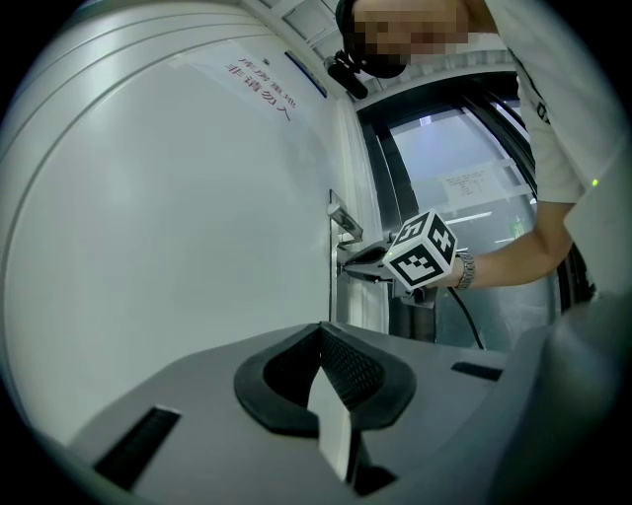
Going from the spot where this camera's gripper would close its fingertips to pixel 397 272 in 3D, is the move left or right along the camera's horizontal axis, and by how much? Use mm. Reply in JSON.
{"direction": "right", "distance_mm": 99}

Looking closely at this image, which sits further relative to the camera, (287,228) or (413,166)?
(413,166)

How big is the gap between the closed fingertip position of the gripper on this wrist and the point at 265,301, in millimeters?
101

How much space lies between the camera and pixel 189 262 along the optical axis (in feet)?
0.389

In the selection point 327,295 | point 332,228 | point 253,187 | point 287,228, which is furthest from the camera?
point 332,228

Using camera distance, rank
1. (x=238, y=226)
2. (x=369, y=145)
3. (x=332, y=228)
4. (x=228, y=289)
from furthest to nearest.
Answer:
(x=369, y=145)
(x=332, y=228)
(x=238, y=226)
(x=228, y=289)

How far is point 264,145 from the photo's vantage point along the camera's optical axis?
0.215 metres

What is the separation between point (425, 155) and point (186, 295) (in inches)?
47.34

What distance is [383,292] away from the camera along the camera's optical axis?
1.316 feet

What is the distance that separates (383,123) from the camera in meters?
0.992

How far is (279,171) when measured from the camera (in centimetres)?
23.7

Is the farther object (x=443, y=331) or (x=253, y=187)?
(x=443, y=331)

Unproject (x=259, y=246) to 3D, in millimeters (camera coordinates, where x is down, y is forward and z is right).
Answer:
(-6, 187, -74)

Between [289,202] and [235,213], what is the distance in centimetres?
10.2

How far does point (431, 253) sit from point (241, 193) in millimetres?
241

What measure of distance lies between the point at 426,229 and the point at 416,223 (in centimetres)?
3.4

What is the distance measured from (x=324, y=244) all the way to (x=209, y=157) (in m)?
0.243

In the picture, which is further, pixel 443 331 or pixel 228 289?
pixel 443 331

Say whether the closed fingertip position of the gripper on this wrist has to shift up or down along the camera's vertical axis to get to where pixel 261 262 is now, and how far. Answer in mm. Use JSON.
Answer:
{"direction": "up", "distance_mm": 38}

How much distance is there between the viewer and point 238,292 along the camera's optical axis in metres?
0.154

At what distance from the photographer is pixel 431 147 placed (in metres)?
0.702

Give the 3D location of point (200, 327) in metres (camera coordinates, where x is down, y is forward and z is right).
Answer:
(0.076, 0.114, -0.112)

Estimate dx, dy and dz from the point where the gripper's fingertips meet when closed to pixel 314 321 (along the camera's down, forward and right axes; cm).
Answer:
(6.8, 13.2, -1.1)

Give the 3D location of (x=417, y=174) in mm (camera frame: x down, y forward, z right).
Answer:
(-461, 735, 605)

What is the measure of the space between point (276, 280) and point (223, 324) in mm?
88

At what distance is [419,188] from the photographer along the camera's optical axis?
0.712 meters

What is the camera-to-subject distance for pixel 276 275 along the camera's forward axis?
0.655 ft
